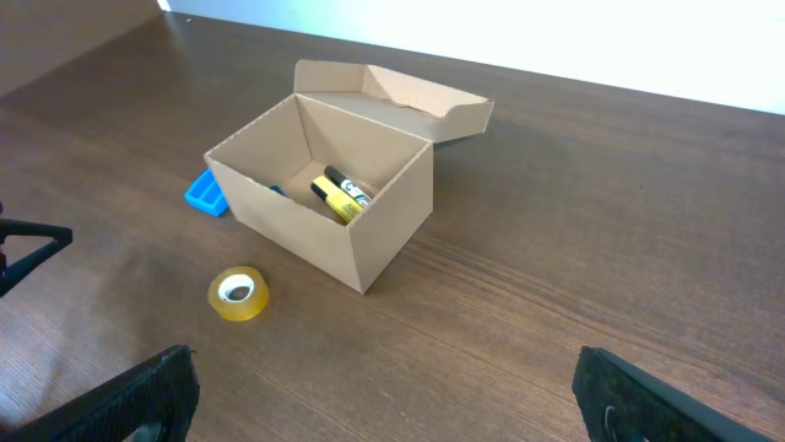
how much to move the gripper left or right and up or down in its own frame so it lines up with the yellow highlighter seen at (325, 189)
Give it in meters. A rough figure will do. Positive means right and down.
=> -0.08, 0.10
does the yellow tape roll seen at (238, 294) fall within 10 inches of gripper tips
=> No
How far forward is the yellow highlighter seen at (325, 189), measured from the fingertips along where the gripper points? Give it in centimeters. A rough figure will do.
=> 38
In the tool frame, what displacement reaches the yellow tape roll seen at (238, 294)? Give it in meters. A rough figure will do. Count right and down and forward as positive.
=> -0.16, 0.17, 0.27
